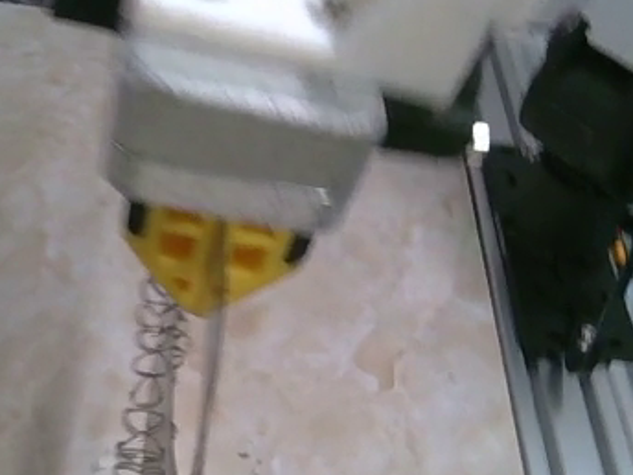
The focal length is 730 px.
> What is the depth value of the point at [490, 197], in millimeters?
I'd say 539 millimeters.
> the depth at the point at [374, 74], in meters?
Looks like 0.110 meters.
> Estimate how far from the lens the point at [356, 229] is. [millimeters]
Around 495 millimeters.
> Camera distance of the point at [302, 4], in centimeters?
It's about 11.4 centimeters away.
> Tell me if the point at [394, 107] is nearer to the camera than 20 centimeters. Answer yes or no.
yes
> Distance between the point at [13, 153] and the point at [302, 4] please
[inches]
Best guess: 17.3 inches.
